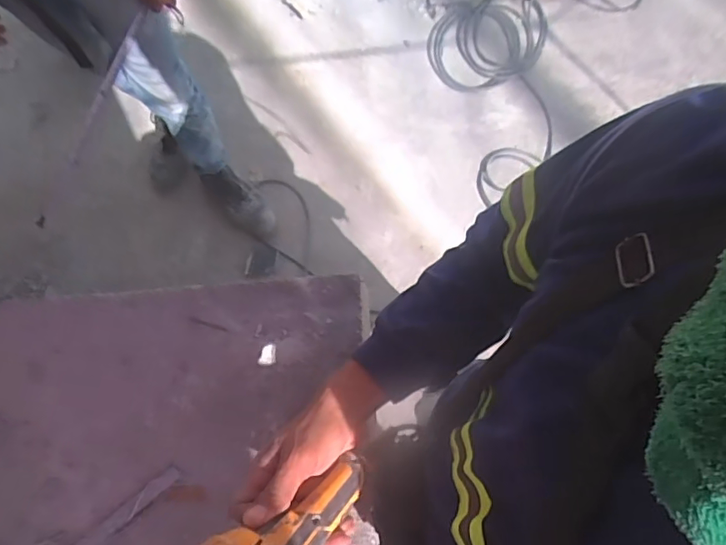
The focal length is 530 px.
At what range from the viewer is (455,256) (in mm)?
512

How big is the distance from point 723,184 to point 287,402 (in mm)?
603

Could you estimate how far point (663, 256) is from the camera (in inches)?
10.02

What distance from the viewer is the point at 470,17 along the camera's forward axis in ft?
5.87

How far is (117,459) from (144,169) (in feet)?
3.58

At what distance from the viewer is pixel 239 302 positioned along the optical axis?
2.542ft

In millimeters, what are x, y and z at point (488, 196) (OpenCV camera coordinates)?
(390, -234, 1643)

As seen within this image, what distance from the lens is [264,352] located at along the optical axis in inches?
29.40

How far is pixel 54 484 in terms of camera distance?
725 millimetres

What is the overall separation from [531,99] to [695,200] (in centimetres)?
160.4

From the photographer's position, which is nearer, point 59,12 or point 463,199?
point 59,12

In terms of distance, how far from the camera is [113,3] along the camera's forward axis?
1058 mm

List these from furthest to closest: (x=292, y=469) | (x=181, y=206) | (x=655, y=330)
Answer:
(x=181, y=206) → (x=292, y=469) → (x=655, y=330)

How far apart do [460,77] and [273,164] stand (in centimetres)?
66.9

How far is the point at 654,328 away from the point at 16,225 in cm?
170.3

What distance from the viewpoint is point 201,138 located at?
54.53 inches

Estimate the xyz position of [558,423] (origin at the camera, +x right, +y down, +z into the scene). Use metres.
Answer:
(0.105, 0.081, 0.278)

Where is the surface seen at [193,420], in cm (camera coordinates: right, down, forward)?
(-22.8, 20.0, 72.8)

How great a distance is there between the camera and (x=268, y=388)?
740 mm

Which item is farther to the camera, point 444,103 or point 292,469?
point 444,103

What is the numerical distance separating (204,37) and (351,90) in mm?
552

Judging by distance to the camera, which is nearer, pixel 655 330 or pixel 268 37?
pixel 655 330

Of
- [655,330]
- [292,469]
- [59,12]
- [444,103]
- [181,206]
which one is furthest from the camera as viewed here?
[444,103]
